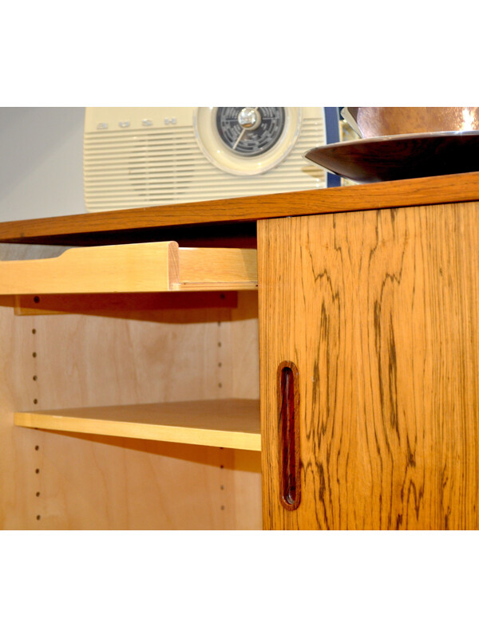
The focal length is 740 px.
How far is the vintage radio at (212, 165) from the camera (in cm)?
111.1
